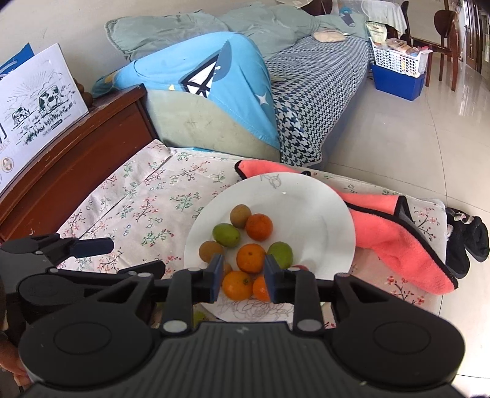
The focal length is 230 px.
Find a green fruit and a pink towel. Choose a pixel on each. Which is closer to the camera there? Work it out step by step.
Green fruit: at (225, 234), depth ≈ 26.2 cm
Pink towel: at (385, 227), depth ≈ 20.2 cm
Compare the depths: 20.2 < 26.2
Closer: pink towel
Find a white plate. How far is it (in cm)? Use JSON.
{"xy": [310, 217], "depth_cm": 26.4}
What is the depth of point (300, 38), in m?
1.16
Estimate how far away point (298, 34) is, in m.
1.14
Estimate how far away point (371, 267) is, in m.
0.22
